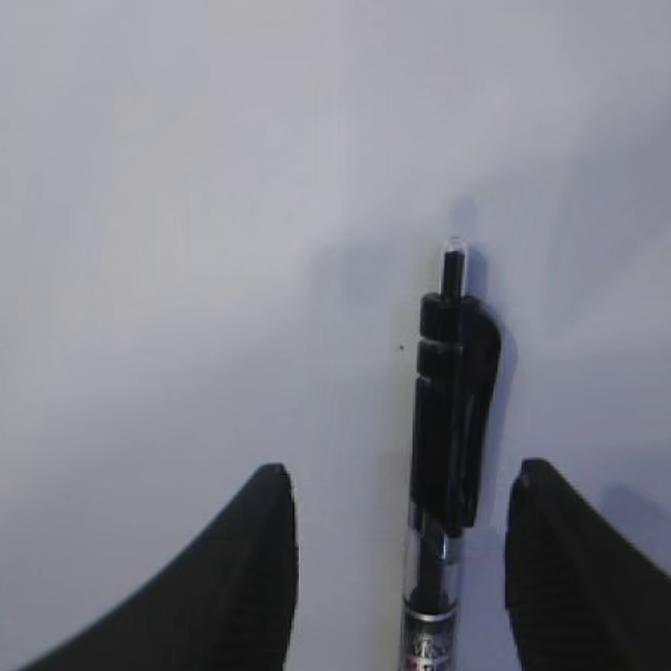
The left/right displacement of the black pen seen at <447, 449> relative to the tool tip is 1.1 cm to the right.
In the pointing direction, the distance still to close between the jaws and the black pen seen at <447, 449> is 2.3 cm.
